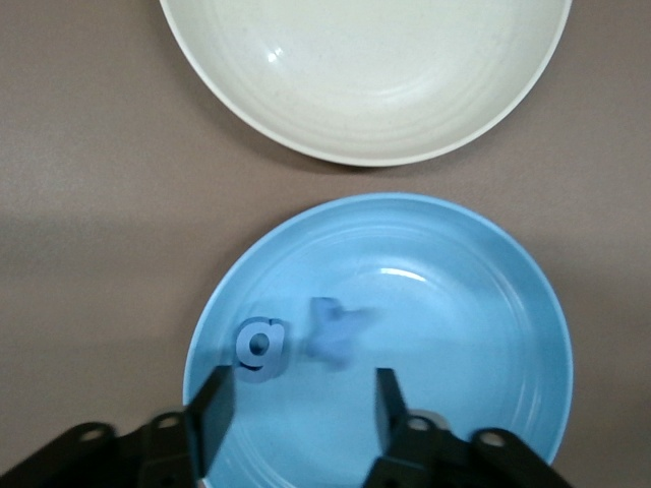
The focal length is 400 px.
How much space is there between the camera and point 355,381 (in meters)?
0.21

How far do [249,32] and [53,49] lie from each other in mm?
96

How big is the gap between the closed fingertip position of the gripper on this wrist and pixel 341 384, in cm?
5.3

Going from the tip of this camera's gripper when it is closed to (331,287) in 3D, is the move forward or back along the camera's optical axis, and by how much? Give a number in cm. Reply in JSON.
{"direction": "forward", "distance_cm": 4.4}

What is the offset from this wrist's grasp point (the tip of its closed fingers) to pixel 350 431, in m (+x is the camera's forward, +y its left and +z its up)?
(0.051, -0.022, -0.038)

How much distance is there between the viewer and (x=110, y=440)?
0.10m

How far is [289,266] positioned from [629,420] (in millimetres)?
231

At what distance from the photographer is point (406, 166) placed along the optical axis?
21.5 centimetres

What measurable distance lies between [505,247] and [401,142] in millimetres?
75

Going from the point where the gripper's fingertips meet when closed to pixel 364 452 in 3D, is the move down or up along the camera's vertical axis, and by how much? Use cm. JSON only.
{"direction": "down", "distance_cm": 5.1}

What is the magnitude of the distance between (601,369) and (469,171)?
14.7 cm

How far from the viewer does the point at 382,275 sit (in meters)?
0.21

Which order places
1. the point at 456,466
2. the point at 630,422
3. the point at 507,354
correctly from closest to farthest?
the point at 456,466, the point at 507,354, the point at 630,422

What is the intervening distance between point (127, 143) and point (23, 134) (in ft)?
0.16

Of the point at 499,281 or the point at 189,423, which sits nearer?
the point at 189,423

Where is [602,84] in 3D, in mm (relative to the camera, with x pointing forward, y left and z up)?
(224, -157, 94)

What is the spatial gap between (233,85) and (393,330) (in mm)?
148

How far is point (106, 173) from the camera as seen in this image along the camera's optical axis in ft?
0.65

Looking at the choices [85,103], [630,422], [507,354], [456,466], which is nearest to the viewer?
[456,466]

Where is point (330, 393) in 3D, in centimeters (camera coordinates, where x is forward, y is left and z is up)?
(21.3, -0.1, -7.9)

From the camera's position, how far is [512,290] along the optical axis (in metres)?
0.21

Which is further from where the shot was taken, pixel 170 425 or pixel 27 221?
pixel 27 221

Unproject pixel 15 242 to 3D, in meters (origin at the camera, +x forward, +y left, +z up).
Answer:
(0.196, 0.157, 0.003)

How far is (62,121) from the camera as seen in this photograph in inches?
7.64

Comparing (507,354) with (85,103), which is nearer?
(85,103)

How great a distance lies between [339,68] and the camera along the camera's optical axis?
7.94 inches

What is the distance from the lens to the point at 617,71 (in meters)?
0.22
